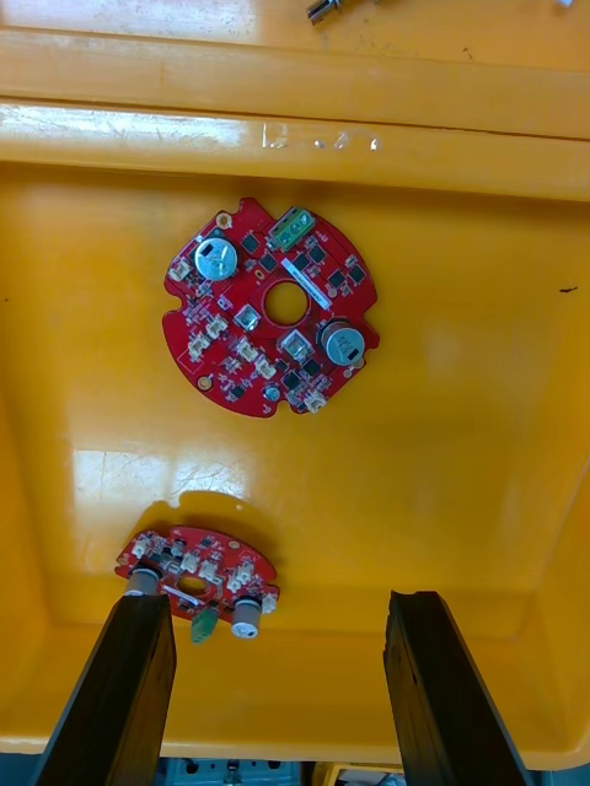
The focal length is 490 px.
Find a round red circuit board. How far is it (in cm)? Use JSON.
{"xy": [228, 342], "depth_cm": 21.0}
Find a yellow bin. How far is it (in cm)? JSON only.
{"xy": [464, 167], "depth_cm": 13.3}
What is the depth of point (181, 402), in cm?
23.8
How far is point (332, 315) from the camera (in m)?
0.212
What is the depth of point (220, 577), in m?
0.269
